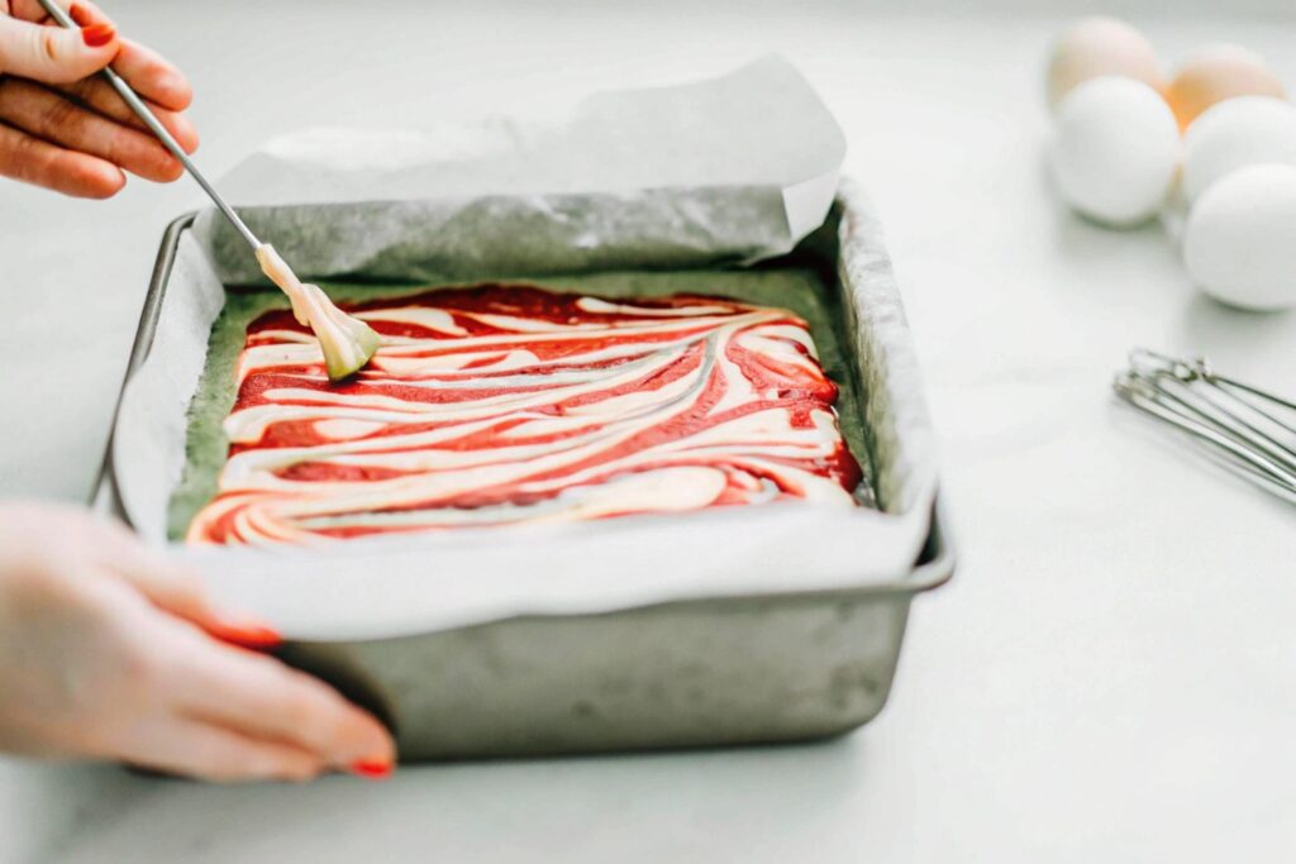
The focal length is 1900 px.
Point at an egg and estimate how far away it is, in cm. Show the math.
Pixel: (1115, 151)
Edge pixels: (1109, 76), (1121, 225)
Apparent span = sqrt((1121 - 1109)^2 + (225 - 76)^2) = 149 px
Real span ≈ 5.4 cm
Distance from the camera = focal length * real span / apparent span = 1900 * 5.4 / 149 = 68.9 cm
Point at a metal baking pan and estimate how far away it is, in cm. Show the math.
Pixel: (641, 644)
Edge pixels: (290, 663), (952, 573)
Apparent span = sqrt((952 - 290)^2 + (663 - 573)^2) = 668 px
Real span ≈ 16.2 cm
Distance from the camera = focal length * real span / apparent span = 1900 * 16.2 / 668 = 46.1 cm
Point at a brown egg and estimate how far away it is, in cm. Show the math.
Pixel: (1100, 56)
Edge pixels: (1048, 62), (1153, 51)
Apparent span = sqrt((1153 - 1048)^2 + (62 - 51)^2) = 106 px
Real span ≈ 4.1 cm
Distance from the camera = focal length * real span / apparent span = 1900 * 4.1 / 106 = 73.5 cm
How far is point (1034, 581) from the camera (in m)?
0.55
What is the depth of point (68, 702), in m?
0.41
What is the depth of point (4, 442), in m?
0.59
